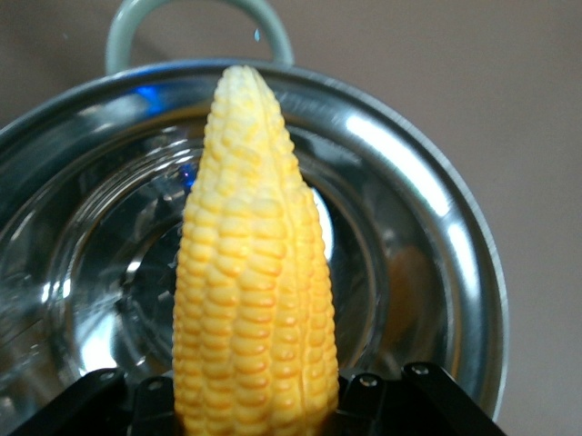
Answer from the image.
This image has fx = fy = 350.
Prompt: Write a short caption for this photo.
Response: Corn cob held over shiny metal cookware

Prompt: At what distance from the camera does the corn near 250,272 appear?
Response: 8.9 cm

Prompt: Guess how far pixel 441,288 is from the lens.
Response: 16.7 cm

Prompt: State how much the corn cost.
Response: Can't tell from the photo.

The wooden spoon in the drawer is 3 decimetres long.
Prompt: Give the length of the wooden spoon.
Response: 3 decimetres

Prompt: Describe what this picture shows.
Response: A gripper's black jaws hold a yellow ear of corn in front of a shiny round metal pan or lid with a pale green handle, on a plain greyish-brown surface.

